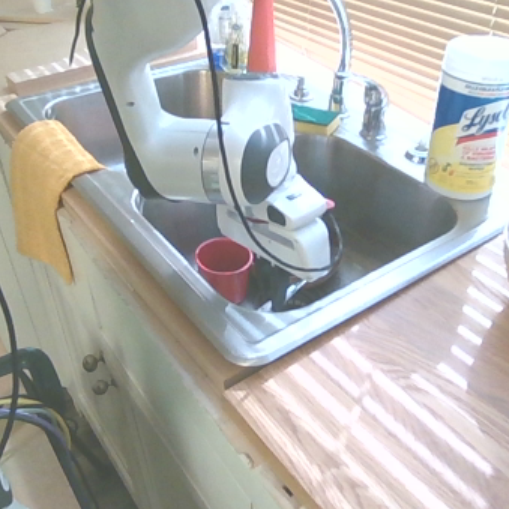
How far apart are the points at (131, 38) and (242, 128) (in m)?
0.171
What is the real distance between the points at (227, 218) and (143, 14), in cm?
41.7
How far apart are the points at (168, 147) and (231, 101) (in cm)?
8.9
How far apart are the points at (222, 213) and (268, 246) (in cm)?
9.9
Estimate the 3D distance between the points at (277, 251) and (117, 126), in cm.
27.0
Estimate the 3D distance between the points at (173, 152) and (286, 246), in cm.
20.4
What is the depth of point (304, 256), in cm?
73.5
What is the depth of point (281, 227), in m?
0.739
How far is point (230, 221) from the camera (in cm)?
84.8
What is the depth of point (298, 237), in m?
0.725
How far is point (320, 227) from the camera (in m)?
0.743
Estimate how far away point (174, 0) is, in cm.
45.6
